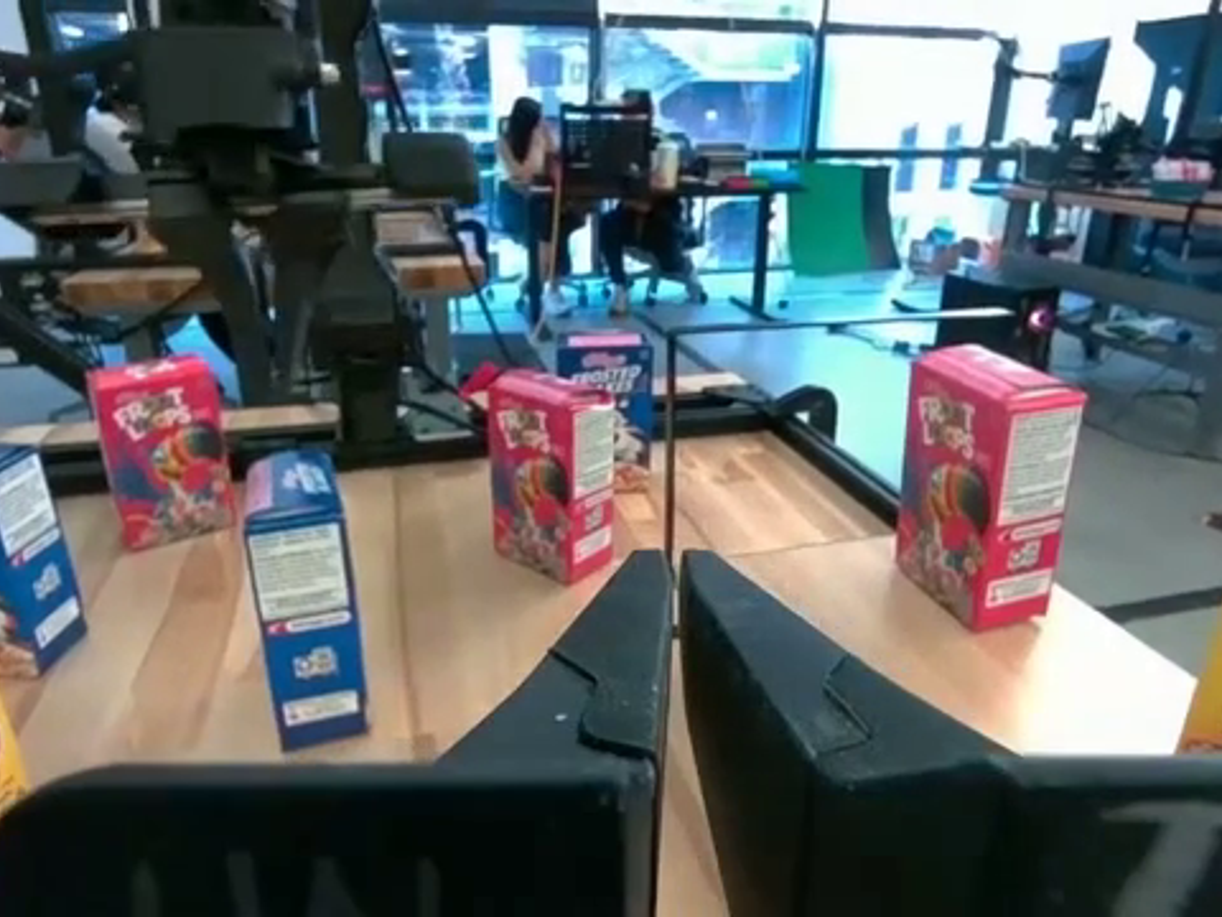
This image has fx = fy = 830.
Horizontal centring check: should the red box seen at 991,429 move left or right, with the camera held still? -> Left.
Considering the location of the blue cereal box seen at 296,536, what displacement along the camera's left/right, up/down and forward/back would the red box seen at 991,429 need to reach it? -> 30.3 cm left; 4.6 cm down; 1.7 cm back.
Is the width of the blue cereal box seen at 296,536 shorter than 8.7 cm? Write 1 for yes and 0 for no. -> 1
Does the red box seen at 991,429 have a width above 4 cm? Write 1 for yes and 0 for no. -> 1
